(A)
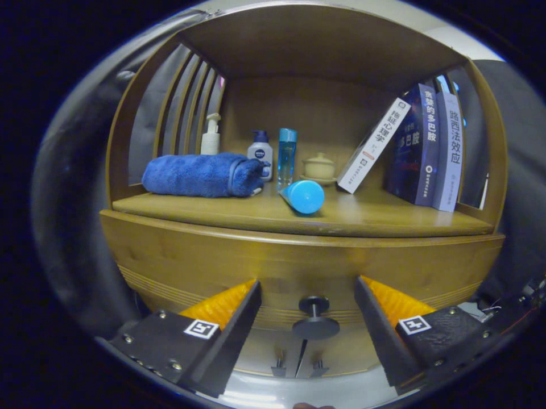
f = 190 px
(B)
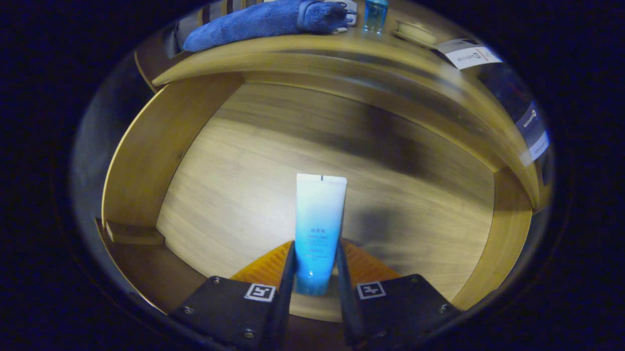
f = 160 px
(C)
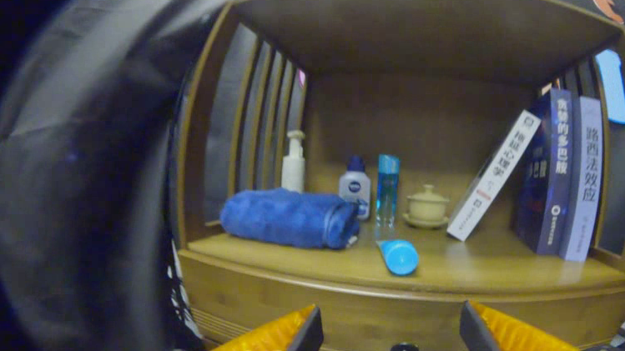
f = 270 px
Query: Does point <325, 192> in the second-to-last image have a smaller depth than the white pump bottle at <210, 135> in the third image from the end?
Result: Yes.
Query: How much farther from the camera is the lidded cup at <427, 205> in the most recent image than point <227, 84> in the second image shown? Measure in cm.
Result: 24.6 cm.
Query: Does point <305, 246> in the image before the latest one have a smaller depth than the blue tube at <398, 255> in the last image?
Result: Yes.
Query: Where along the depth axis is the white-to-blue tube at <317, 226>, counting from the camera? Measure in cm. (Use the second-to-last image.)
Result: 12.1 cm.
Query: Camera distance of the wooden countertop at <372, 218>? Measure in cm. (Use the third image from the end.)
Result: 16.3 cm.
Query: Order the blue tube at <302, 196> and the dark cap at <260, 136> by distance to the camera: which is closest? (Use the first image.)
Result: The blue tube.
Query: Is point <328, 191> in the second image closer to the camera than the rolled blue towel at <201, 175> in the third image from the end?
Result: Yes.
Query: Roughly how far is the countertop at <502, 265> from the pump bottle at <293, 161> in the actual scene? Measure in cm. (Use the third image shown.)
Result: 41.9 cm.
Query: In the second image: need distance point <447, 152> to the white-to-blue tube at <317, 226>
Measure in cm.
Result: 20.5 cm.
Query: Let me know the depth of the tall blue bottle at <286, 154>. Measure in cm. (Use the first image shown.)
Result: 40.9 cm.
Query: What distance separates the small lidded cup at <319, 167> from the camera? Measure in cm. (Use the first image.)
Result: 38.0 cm.
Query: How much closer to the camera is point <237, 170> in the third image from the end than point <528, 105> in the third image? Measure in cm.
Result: 23.0 cm.
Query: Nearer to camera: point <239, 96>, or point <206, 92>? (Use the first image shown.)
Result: Point <206, 92>.
